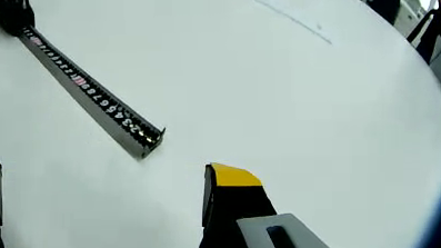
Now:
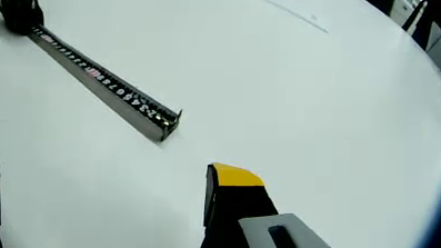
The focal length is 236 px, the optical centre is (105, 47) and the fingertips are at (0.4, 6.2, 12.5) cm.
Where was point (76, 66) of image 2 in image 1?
[62, 72]
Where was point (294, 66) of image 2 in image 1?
[293, 80]
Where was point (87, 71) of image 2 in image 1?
[72, 79]
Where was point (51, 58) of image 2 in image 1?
[39, 62]
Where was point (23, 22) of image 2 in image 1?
[14, 23]
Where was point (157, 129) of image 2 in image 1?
[138, 146]
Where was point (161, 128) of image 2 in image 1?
[143, 145]
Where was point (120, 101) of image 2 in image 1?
[103, 113]
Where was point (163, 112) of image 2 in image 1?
[146, 128]
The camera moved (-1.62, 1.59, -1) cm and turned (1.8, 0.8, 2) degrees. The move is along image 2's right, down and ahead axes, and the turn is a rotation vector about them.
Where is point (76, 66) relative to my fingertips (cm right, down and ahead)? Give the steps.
Same point in image 1: (62, 72)
Lens distortion: small
With the camera's turn undone = (62, 72) rotated by (-1.8, -0.8, -2) degrees = (59, 81)
Parallax in x = 59 - 76 = -17 px
Pixels from centre = 59 - 105 = -46 px
Depth = (focal length · move right - pixels from centre · move ahead) / parallax = (236 · (-1.62) - (-46) · (-1)) / (-17) = (-382.32 - 46) / (-17) = -428.32 / (-17) = 25.2 cm
Right of the camera = (x - centre x) · depth / focal length = (76 - 105) · 25.2 / 236 = -3.1 cm
Down from the camera = (y - centre y) · depth / focal length = (66 - 47) · 25.2 / 236 = 2.0 cm
Offset = (right, down, depth) - fingertips = (-3.1, 2.0, 25.2) - (0.4, 6.2, 12.5) = (-3.5, -4.2, 12.7) cm
Would closing now pinch that exact spot? no
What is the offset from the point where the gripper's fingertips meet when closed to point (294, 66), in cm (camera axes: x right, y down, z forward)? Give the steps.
Same point in image 1: (293, 80)
Lens distortion: too large to triangulate
Estimated depth ≈ 22.7 cm
Right of the camera ≈ 24.0 cm
Down from the camera ≈ 2.4 cm
Offset = (right, down, depth) - fingertips = (24.0, 2.4, 22.7) - (0.4, 6.2, 12.5) = (23.6, -3.8, 10.2) cm
Would closing now pinch that exact spot? no
